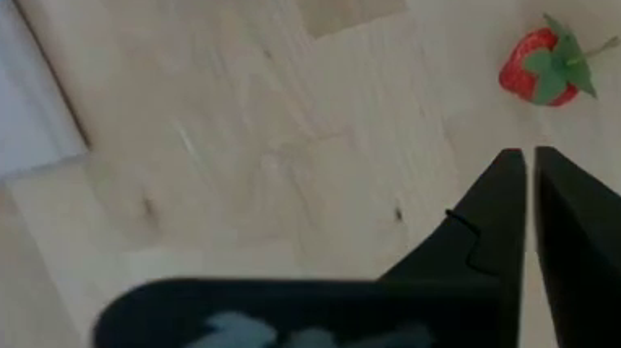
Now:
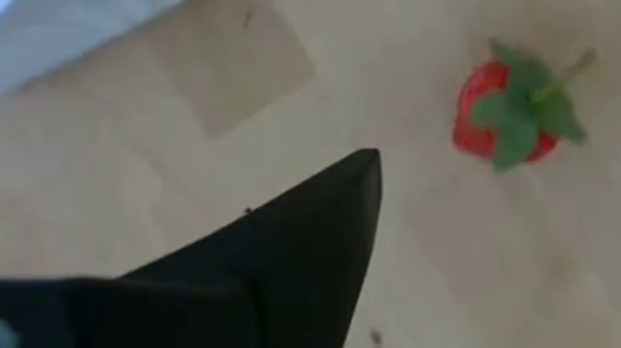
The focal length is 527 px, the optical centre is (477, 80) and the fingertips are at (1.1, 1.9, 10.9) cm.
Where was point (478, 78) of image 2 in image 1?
[533, 38]
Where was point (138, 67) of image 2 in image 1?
out of view
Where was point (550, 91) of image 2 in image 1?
[579, 59]
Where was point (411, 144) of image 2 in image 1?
[465, 75]
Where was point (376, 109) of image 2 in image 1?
[446, 43]
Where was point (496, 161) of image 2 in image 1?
[532, 99]
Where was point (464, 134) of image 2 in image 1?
[511, 75]
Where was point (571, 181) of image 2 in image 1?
[575, 127]
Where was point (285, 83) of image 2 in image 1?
[382, 8]
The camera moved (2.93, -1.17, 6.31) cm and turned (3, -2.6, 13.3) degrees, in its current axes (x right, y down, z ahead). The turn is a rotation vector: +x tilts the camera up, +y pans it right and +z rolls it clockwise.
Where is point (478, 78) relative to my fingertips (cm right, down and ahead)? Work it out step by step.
Same point in image 1: (533, 38)
Lens distortion: small
Without the rotation = (533, 38) rotated by (-3, 2.6, -13.3) degrees = (549, 51)
Disparity in x = 549 - 478 = 71 px
Pixels from centre = 549 - 477 = 72 px
Depth = (focal length · move right - pixels from centre · move ahead) / disparity = (527 · 2.93 - 72 · 6.31) / 71 = (1544.11 - 454.32) / 71 = 1089.79 / 71 = 15.3 cm
Right of the camera = (x - centre x) · depth / focal length = (478 - 477) · 15.3 / 527 = 0.0 cm
Down from the camera = (y - centre y) · depth / focal length = (78 - 80) · 15.3 / 527 = -0.1 cm
Offset = (right, down, depth) - fingertips = (0.0, -0.1, 15.3) - (1.1, 1.9, 10.9) = (-1.1, -2.0, 4.4) cm
Between the fingers? no
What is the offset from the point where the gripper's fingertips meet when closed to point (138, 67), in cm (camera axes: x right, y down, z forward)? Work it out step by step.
Same point in image 1: out of view, so can't triangulate
Estimated depth ≈ 18.6 cm
Right of the camera = (x - centre x) · depth / focal length = (138 - 477) · 18.6 / 527 = -12.0 cm
Down from the camera = (y - centre y) · depth / focal length = (67 - 80) · 18.6 / 527 = -0.5 cm
Offset = (right, down, depth) - fingertips = (-12.0, -0.5, 18.6) - (1.1, 1.9, 10.9) = (-13.1, -2.4, 7.7) cm
Between the fingers? no
